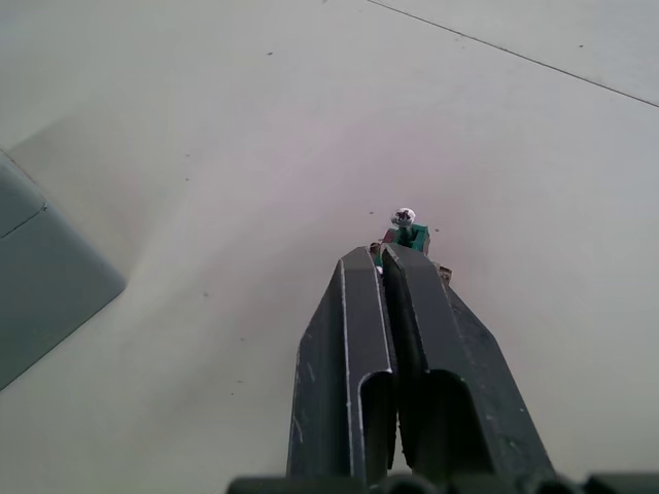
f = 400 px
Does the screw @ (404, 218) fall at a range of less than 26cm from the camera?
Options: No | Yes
Yes
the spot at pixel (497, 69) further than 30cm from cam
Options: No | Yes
No
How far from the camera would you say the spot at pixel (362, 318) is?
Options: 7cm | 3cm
7cm
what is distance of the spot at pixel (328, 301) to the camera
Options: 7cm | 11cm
7cm
